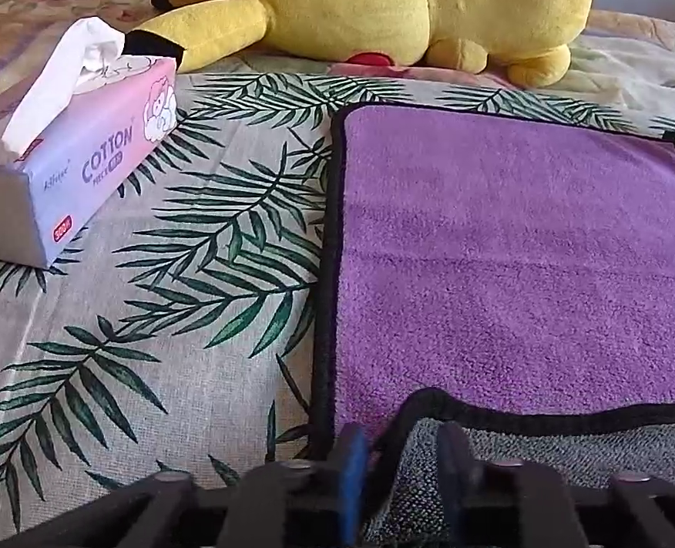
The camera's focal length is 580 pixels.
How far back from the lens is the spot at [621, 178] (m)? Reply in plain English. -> As far as I can tell, the spot at [621, 178] is 0.356 meters from the camera.
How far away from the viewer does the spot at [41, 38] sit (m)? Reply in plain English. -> The spot at [41, 38] appears at a camera distance of 0.551 meters.
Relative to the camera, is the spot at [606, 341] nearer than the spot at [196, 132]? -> yes
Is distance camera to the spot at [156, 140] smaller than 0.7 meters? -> yes
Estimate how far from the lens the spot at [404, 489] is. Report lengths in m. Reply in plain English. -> The camera sees the spot at [404, 489] at a depth of 0.147 meters.
